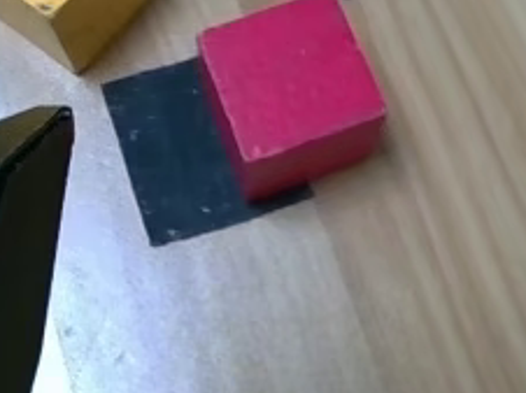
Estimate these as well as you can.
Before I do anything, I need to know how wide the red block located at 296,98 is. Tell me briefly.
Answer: About 4.2 centimetres across.
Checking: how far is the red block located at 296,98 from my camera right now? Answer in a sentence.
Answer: It's roughly 23.7 centimetres from the lens.
